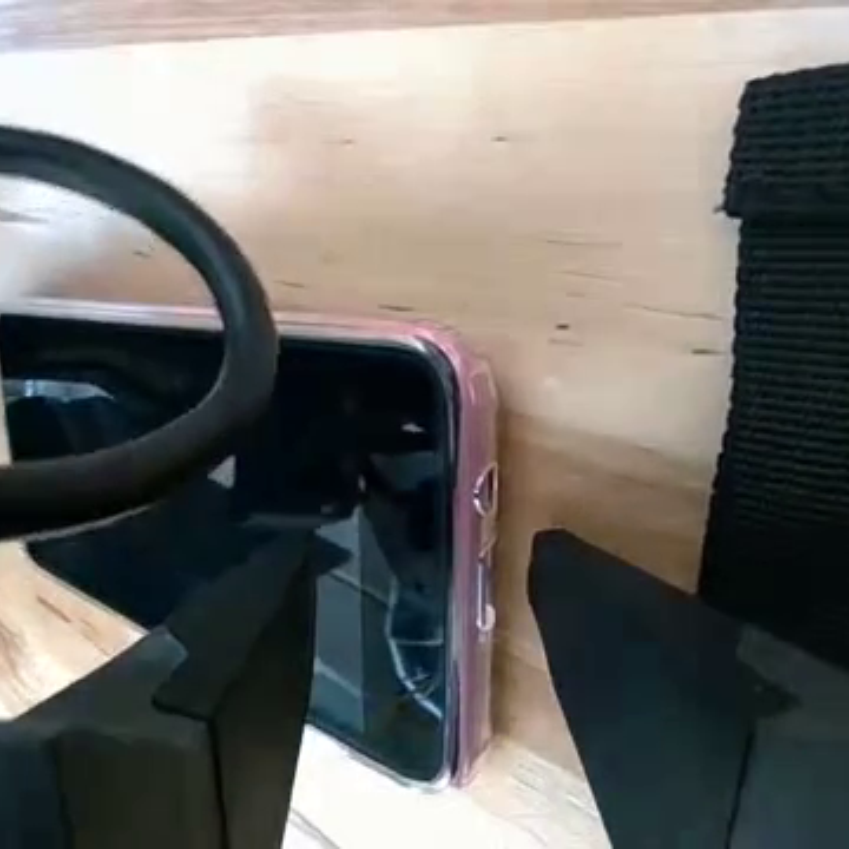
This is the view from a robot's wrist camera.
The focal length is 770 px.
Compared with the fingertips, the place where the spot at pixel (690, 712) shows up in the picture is lower.
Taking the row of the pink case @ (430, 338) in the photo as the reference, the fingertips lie below it.
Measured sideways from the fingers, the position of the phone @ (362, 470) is 1.1 centimetres left.
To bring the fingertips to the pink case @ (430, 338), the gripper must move 0.1 centimetres left, 3.1 centimetres up and 1.0 centimetres forward.
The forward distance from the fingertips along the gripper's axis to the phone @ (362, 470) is 1.3 centimetres.
